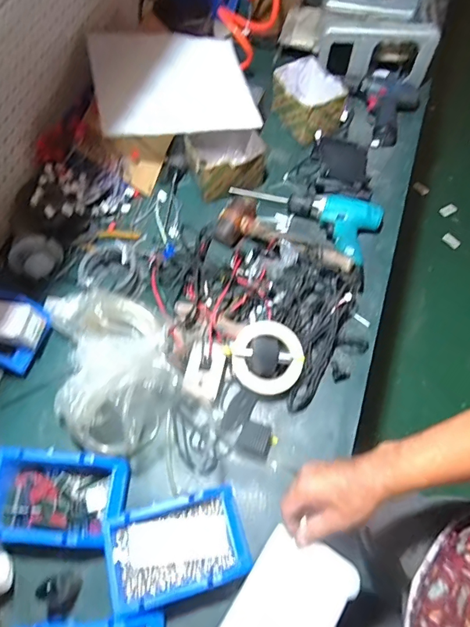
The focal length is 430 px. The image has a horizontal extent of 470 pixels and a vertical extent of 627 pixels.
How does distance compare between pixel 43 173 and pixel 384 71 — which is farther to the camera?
pixel 384 71

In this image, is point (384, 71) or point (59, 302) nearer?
point (59, 302)

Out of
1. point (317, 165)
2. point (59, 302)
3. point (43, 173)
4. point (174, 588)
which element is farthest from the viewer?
point (317, 165)

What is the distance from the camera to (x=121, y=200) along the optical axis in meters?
0.892

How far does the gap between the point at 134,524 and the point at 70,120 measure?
735 millimetres

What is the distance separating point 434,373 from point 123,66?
1.348m

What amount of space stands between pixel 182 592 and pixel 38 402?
38.2 cm

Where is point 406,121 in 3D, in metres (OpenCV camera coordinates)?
(0.396, -0.442, 0.995)

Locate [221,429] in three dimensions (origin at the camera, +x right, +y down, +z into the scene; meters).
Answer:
(-0.021, 0.189, 0.701)

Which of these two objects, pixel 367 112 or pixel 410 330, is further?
pixel 410 330

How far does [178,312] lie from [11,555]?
0.434 metres

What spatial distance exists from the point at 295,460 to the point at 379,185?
2.018ft

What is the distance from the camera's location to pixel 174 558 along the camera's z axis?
1.910 feet

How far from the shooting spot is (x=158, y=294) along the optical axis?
734 millimetres

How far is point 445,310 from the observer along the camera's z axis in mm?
1705

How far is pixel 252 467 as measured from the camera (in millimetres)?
679

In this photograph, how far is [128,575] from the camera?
0.568 m

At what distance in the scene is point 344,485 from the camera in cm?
49.2

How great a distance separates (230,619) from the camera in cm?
51.0

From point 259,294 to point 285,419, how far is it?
220 mm

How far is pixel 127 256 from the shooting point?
767mm

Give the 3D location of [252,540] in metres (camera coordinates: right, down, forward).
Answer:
(0.026, 0.337, 0.642)

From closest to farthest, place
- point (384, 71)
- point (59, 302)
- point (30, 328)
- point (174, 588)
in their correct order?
point (174, 588)
point (30, 328)
point (59, 302)
point (384, 71)
